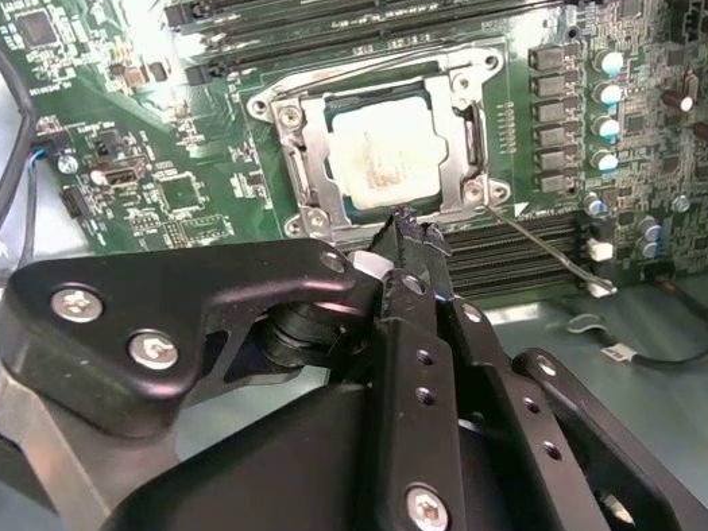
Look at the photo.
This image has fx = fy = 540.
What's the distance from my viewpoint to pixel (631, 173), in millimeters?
Around 232 mm.
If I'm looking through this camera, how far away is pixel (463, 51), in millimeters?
The camera is 206 mm from pixel (463, 51).
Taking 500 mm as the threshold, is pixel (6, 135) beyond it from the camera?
No.
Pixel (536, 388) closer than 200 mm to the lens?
Yes.
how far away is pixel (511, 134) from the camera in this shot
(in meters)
Somewhere near 0.223 m.
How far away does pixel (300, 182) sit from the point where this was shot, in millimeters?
I'd estimate 229 mm.
